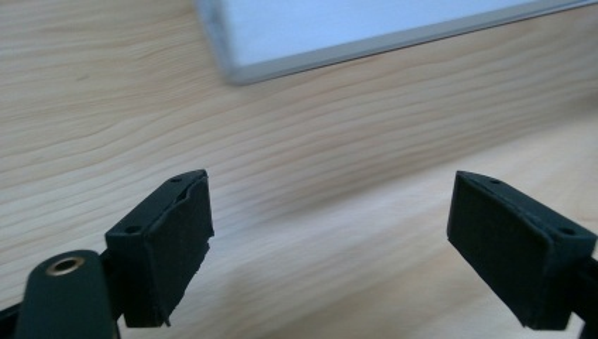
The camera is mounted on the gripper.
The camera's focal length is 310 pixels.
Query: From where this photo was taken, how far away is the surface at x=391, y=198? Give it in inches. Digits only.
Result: 5.6
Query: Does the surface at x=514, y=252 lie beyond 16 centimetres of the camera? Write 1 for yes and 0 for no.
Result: 0
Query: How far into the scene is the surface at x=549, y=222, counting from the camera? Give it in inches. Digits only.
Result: 2.5
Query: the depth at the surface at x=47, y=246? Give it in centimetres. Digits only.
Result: 12.4
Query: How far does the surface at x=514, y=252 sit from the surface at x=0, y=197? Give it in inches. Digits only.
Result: 7.5
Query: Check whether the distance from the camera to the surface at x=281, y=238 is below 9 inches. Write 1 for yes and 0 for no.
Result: 1
